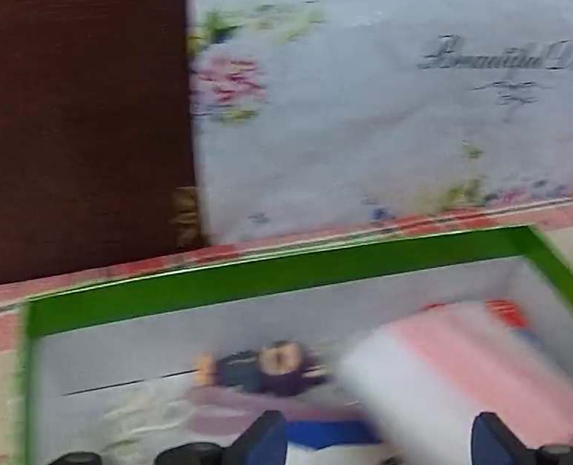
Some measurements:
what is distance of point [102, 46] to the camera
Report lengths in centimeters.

30.1

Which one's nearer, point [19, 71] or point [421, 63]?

point [19, 71]

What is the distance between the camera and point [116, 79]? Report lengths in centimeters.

31.5

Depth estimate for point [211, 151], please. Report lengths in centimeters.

35.8

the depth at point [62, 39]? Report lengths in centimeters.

29.1

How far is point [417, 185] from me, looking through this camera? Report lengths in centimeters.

43.0

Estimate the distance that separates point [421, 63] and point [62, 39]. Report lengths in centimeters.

23.8

